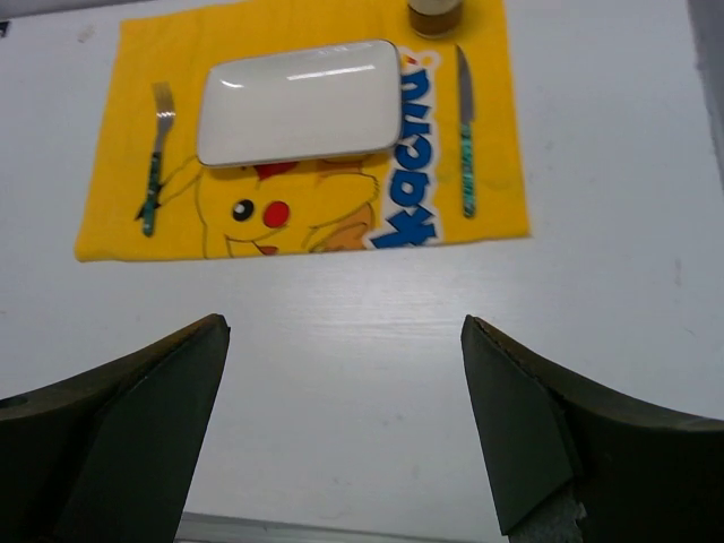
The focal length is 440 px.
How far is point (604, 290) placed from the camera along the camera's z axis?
442 millimetres

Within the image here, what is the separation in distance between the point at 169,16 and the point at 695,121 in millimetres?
707

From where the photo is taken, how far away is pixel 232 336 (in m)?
0.501

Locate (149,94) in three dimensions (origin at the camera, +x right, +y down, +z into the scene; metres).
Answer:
(-0.299, -0.258, 0.618)

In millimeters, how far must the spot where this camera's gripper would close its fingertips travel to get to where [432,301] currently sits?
332

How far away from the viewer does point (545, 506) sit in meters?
0.084

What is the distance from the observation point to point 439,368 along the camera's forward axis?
1.482 ft

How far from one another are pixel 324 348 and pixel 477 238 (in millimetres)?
204

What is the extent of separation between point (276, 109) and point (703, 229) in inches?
19.42

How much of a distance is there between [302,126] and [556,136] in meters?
0.296

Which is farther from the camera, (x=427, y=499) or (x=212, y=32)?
(x=212, y=32)

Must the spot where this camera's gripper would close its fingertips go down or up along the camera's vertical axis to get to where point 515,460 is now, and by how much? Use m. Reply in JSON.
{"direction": "down", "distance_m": 0.025}

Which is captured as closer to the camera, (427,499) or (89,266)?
(427,499)

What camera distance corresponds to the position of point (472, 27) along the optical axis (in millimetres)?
553

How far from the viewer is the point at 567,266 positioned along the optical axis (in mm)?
455

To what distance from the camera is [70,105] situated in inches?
25.25

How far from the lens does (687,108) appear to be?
47.7cm

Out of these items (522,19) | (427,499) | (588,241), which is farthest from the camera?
(522,19)

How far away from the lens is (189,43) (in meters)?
0.630

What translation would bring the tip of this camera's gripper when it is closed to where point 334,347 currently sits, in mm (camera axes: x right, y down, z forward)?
(-24, 58, 327)

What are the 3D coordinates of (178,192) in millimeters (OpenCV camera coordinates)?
(-235, -109, 564)

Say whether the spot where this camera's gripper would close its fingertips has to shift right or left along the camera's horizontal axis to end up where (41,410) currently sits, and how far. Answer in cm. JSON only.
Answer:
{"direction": "left", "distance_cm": 4.5}

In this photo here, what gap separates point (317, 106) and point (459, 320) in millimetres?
312

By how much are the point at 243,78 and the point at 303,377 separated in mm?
389

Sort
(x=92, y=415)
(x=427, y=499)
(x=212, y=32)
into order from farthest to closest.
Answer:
(x=212, y=32) → (x=427, y=499) → (x=92, y=415)

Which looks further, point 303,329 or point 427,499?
point 303,329

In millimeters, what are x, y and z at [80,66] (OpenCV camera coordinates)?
(-423, -319, 659)
